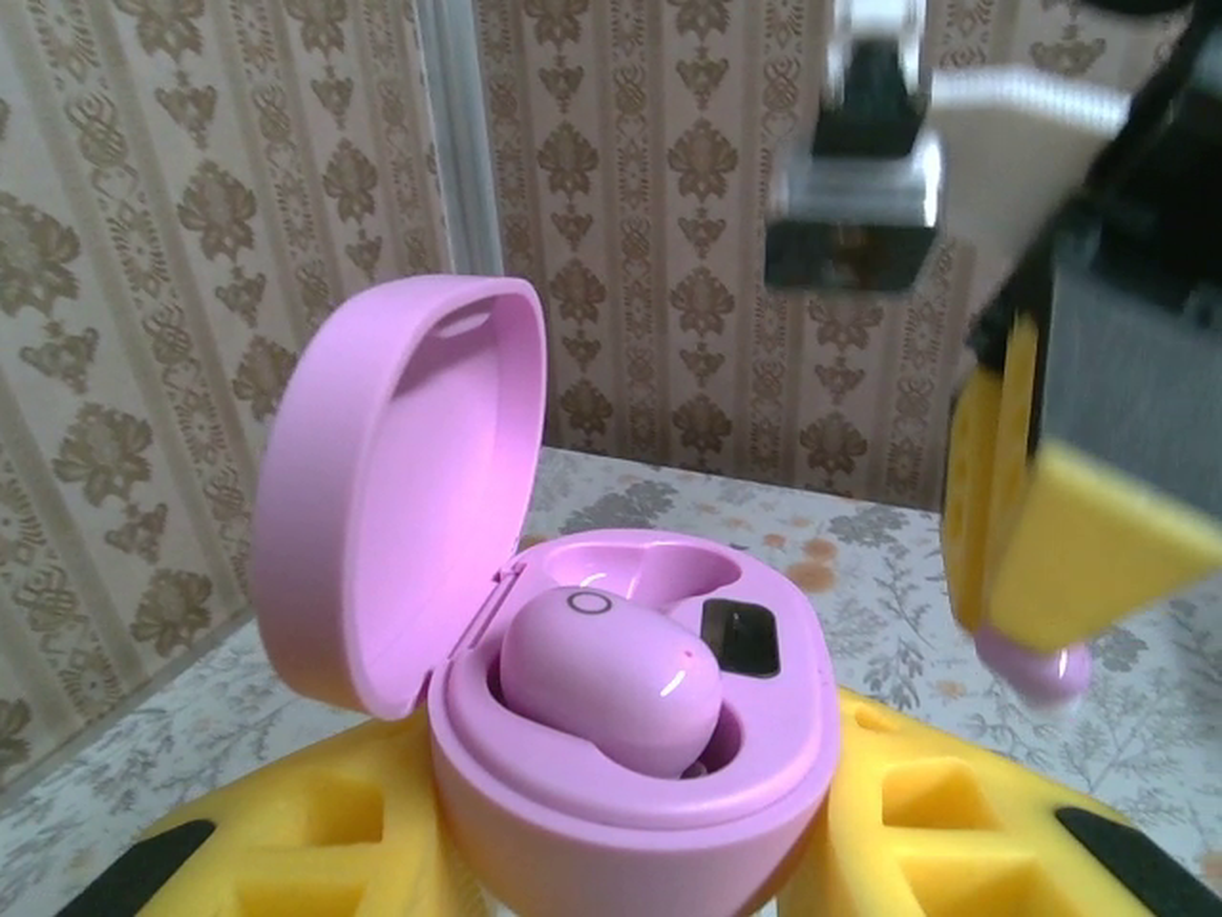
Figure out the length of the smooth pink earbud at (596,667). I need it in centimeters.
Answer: 2
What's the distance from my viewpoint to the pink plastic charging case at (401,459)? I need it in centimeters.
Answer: 8
